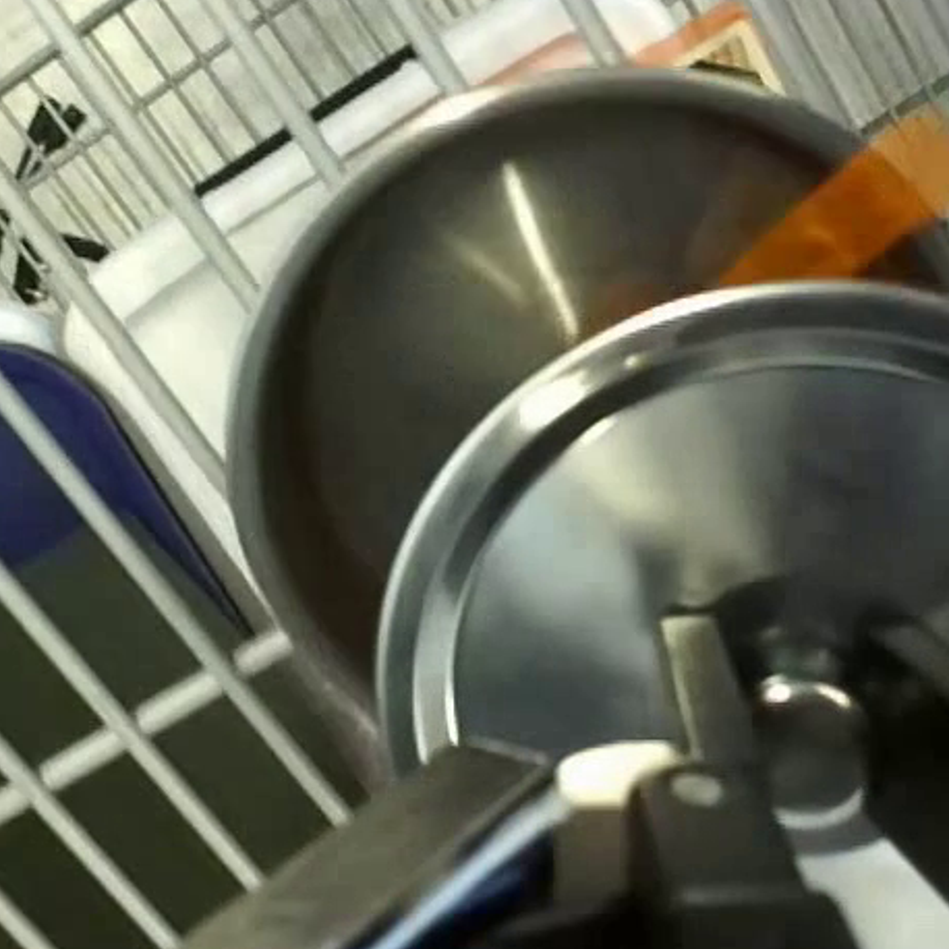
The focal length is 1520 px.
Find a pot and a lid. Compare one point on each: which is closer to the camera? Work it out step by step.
Pot: pixel (419, 315), depth ≈ 19.9 cm
Lid: pixel (821, 465), depth ≈ 17.2 cm
Comparison: 17.2 < 19.9
Closer to the camera: lid
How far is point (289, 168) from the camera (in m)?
0.606
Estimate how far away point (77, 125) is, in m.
0.867
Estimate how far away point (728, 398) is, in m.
0.170
